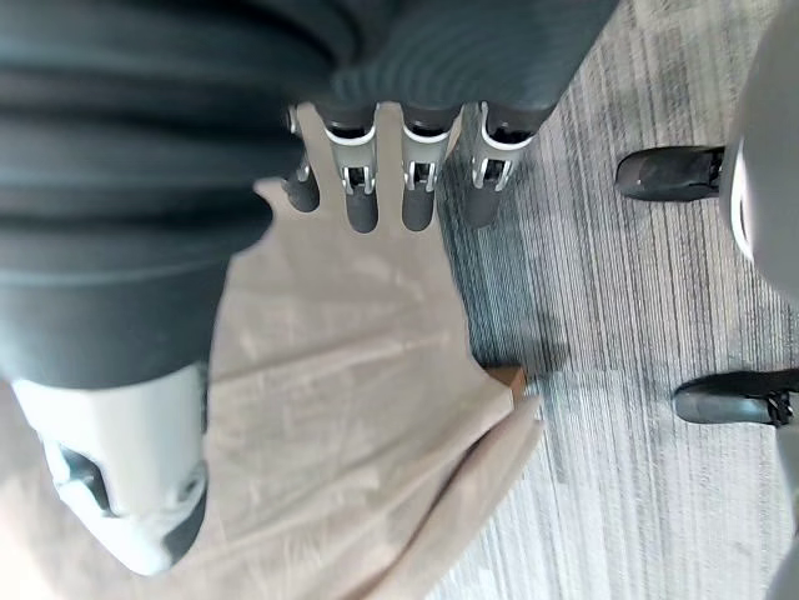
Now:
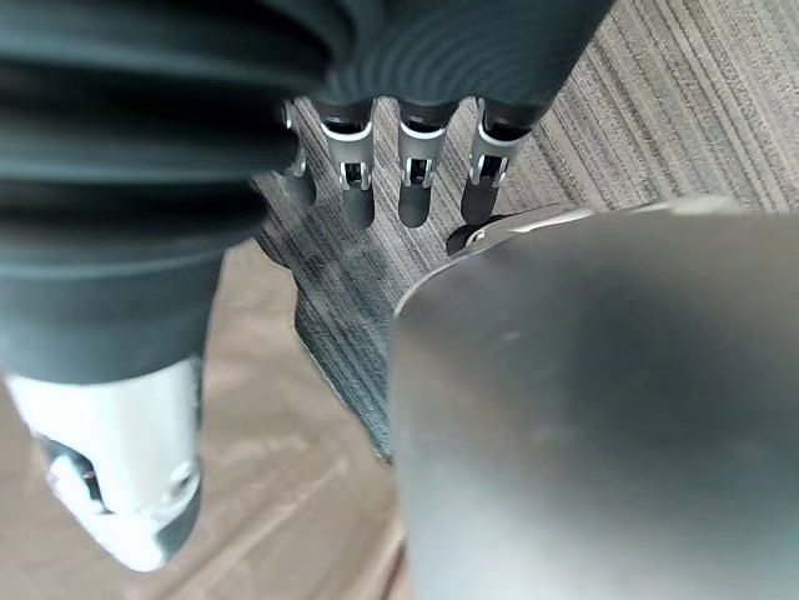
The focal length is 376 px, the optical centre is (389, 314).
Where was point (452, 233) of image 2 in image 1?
[629, 149]
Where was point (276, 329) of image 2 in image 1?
hidden
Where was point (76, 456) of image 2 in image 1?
on the gripper
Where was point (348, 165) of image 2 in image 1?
on the gripper
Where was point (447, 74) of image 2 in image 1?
on the gripper
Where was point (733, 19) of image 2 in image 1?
out of view
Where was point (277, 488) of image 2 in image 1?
[383, 320]
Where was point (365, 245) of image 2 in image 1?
hidden
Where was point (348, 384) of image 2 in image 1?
hidden
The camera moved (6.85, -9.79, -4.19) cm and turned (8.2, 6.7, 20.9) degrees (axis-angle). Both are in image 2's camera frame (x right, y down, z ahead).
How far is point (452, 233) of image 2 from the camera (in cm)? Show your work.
Match in image 1: (629, 149)
Lens distortion: small
Corrected for the turn = (629, 149) rotated by (-8.2, -6.7, -20.9) degrees = (504, 158)
Parallax in y = 158 − 233 = -75 px
Pixels from centre = 158 − 314 = -156 px
Depth = (focal length × move down − pixels from centre × move ahead) / parallax = (376 × (-9.79) − (-156) × (-4.19)) / (-75) = (-3681.04 − 653.64) / (-75) = -4334.68 / (-75) = 57.8 cm
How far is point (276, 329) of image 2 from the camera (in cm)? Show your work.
Match in image 1: hidden, so can't triangulate
Depth by eye ≈ 42.8 cm
